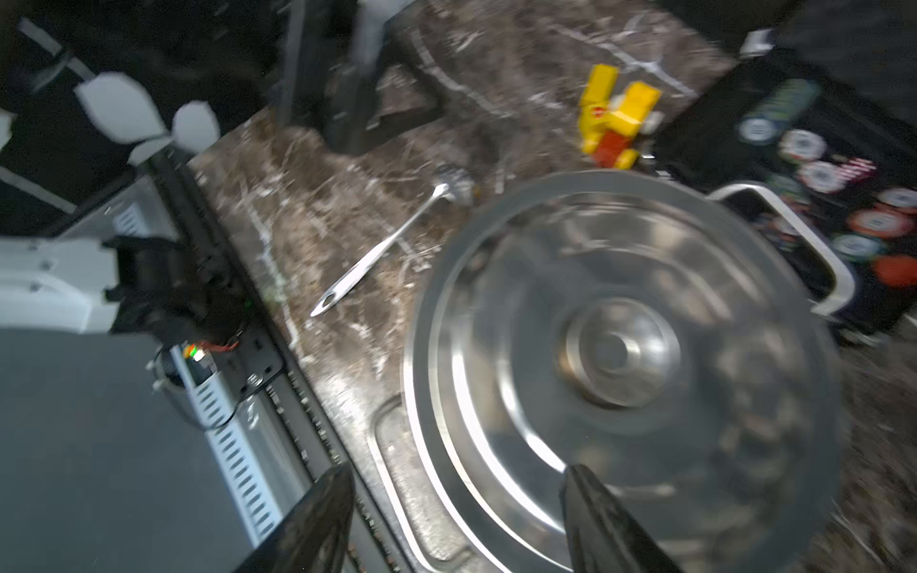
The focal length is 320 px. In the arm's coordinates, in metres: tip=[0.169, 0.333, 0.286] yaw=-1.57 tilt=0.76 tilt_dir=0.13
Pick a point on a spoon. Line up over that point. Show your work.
Spoon: pixel (453, 185)
Going straight down, the gripper lands at: (485, 418)
Gap right in the picture ~ -0.034 m
Gap up in the picture ~ 0.266 m
Picture right, in the arm's axes = (cos(yaw), sin(yaw)) = (cos(-1.57), sin(-1.57)) = (0.001, -1.000)
Picture up, in the arm's axes = (-sin(yaw), cos(yaw)) = (1.000, 0.001)
Move = gap right * picture right + gap up * picture up = -0.034 * (0.001, -1.000) + 0.266 * (1.000, 0.001) = (0.266, 0.034) m
New position = tip + move = (0.169, 0.333) + (0.266, 0.034) = (0.435, 0.367) m
Distance to move = sqrt(0.266**2 + 0.034**2) = 0.268 m
Lined up before moving (within 0.02 m)? 0.268 >= 0.02, so no
